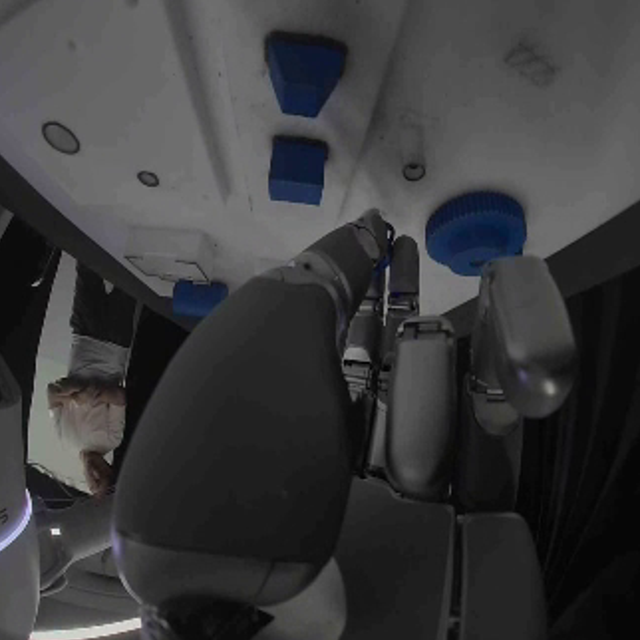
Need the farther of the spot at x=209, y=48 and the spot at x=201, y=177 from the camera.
The spot at x=201, y=177 is more distant.
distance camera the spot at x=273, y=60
Roughly 0.062 m.
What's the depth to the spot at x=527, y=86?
It's 0.066 m away.
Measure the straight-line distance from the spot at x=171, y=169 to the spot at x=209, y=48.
Roughly 0.060 m.
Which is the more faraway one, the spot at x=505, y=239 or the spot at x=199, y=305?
The spot at x=199, y=305 is the farther one.
